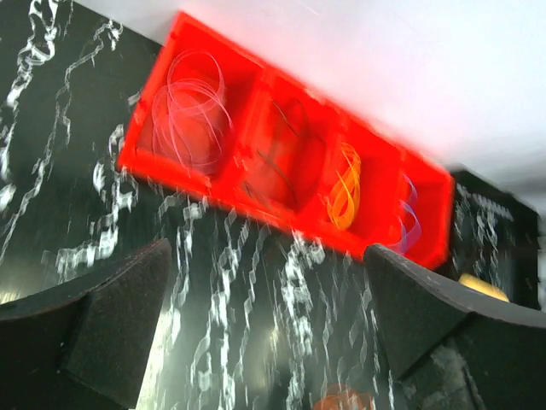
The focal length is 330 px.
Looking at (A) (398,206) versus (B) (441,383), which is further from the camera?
(A) (398,206)

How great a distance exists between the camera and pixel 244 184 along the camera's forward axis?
17.60 inches

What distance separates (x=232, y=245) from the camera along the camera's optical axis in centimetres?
44.1

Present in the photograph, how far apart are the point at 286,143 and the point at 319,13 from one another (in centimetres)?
19.2

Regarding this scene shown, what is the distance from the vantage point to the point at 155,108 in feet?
1.341

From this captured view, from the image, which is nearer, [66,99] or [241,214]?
[66,99]

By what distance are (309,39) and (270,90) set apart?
7.2 cm

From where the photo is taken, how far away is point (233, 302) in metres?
0.431

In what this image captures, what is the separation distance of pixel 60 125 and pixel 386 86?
0.388 m

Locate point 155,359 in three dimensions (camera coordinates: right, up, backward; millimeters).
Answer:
(-136, -174, -380)

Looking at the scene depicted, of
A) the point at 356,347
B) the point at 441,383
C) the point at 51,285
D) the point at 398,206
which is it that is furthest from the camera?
the point at 356,347

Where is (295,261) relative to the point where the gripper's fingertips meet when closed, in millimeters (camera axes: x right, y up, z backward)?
(33, -58, -334)

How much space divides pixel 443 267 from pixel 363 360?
0.754 ft

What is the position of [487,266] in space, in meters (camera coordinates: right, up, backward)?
(0.457, -0.124, -0.705)

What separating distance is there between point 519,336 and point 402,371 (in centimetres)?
5.9

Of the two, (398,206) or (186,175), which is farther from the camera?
(398,206)

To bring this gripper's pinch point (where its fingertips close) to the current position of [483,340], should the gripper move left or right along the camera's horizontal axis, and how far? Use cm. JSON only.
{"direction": "right", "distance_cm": 4.6}

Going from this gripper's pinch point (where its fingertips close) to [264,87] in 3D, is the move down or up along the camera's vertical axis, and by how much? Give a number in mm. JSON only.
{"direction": "up", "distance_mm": 166}

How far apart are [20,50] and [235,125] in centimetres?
24.2

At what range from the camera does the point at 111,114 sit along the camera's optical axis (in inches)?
15.34

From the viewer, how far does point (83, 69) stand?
1.250 feet

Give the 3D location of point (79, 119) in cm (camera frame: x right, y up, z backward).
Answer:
(-22.0, 10.1, -37.3)

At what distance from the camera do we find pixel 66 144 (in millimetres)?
364

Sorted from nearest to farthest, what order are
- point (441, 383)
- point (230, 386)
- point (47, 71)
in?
point (441, 383) < point (47, 71) < point (230, 386)

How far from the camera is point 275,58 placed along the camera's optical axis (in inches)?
16.11

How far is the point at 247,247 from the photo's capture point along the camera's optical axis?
451 millimetres

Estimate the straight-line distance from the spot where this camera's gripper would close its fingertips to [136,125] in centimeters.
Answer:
24.9
